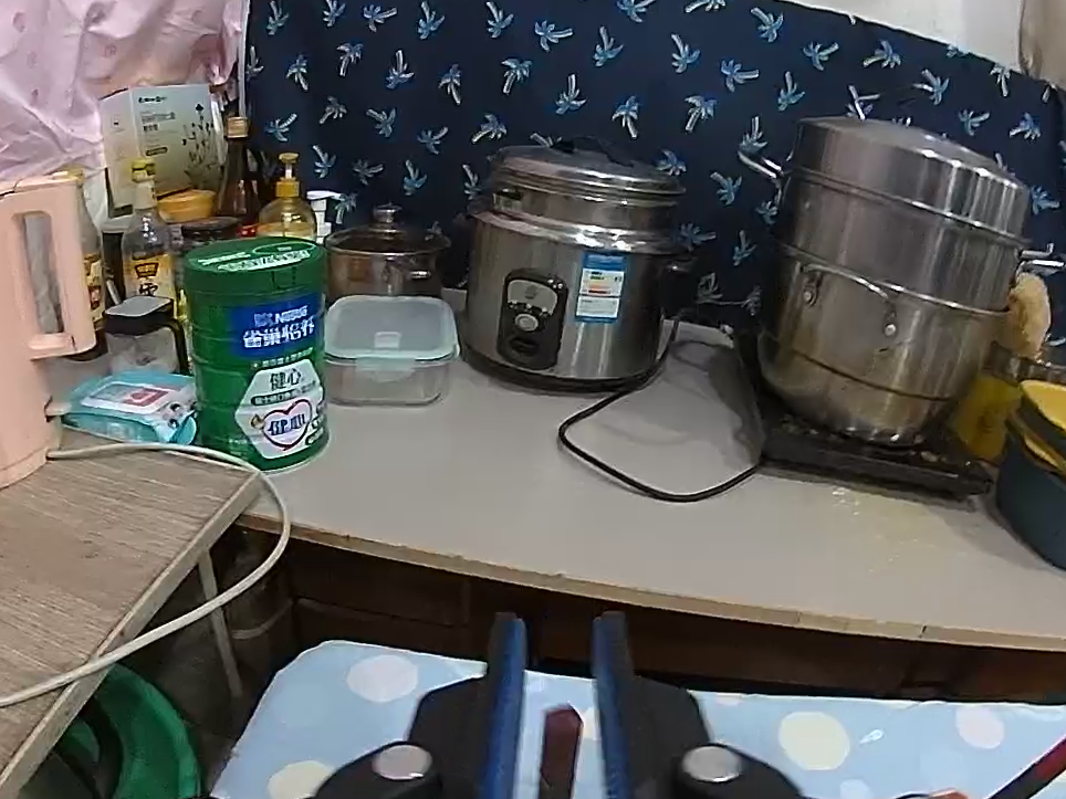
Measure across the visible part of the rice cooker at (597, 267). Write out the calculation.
True span: about 23.7 cm
Edges: (470, 257), (677, 274)
Span in pixels = sqrt((677 - 470)^2 + (274 - 257)^2) = 208 px
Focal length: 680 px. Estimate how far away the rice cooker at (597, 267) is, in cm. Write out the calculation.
Depth = focal length * true span / span in pixels = 680 * 23.7 / 208 = 77.5 cm
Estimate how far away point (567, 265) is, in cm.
69.7
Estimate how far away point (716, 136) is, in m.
0.870
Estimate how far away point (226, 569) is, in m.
0.609
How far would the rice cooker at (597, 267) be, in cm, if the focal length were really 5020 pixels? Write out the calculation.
Depth = focal length * true span / span in pixels = 5020 * 23.7 / 208 = 572.0 cm
